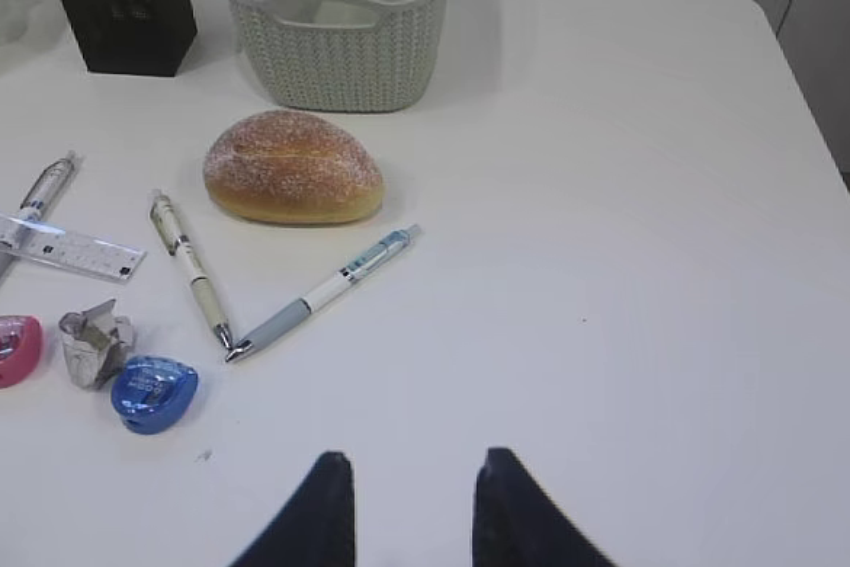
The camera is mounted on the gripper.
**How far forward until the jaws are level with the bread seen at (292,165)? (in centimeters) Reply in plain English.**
Close to 32.4cm.

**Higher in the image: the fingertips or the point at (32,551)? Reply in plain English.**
In the image, the fingertips appear higher than the point at (32,551).

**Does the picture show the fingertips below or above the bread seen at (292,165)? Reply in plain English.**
In the picture, the fingertips are below the bread seen at (292,165).

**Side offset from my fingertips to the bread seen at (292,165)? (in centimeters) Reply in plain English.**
My estimate is 6.3cm to the left.

